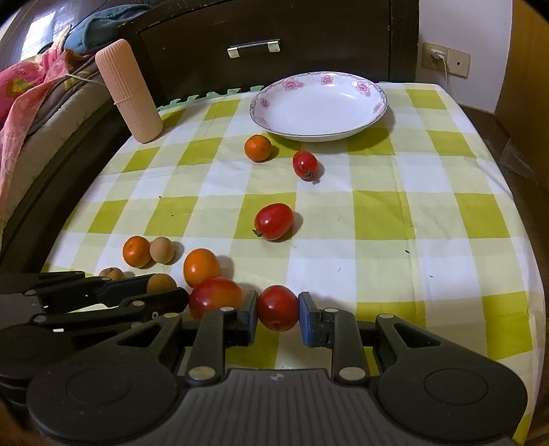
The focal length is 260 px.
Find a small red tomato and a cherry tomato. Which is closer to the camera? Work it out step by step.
Small red tomato: at (277, 302), depth ≈ 13.4 cm
Cherry tomato: at (304, 161), depth ≈ 25.1 cm
Depths: 13.4 < 25.1
Closer to the camera: small red tomato
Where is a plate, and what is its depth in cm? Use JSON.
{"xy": [319, 106], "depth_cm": 33.1}
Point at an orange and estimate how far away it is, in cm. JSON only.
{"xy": [201, 265], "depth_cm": 19.9}
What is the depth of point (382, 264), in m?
0.198
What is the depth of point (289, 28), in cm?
31.1
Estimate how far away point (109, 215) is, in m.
0.293
